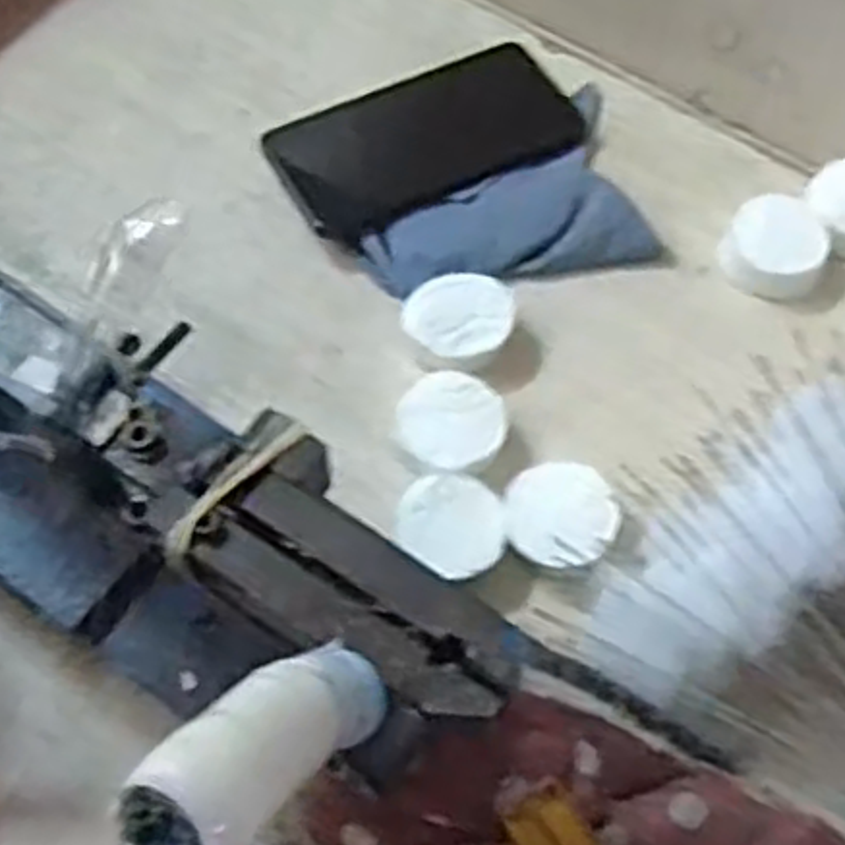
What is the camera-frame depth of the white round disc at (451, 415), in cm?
52.1
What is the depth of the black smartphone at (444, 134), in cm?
61.0
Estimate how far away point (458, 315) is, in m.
0.54
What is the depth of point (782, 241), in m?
0.57
